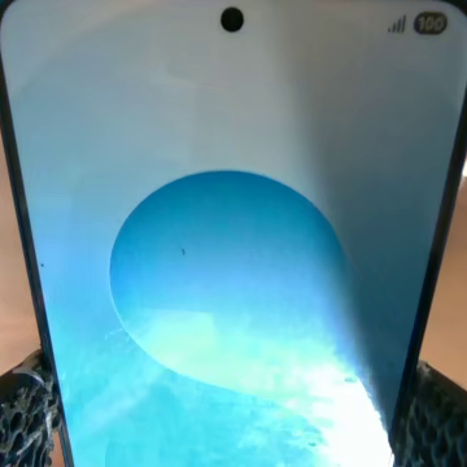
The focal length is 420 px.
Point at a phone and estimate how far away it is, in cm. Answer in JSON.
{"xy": [236, 131], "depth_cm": 6.8}
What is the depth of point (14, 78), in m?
0.066
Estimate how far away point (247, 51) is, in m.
0.064
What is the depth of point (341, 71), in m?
0.064
